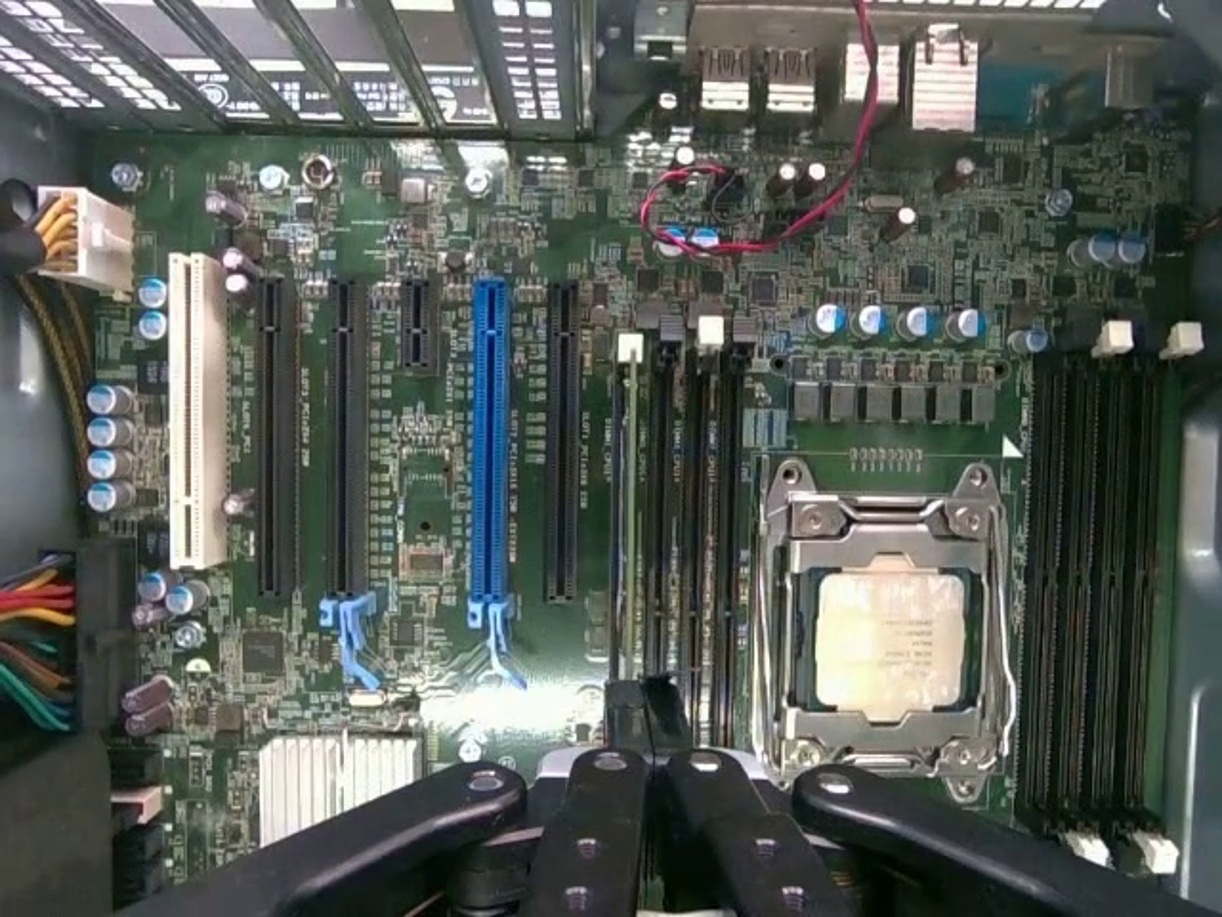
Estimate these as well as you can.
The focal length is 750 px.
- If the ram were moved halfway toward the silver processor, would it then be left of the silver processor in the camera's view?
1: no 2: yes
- 2
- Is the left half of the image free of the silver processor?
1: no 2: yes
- 2
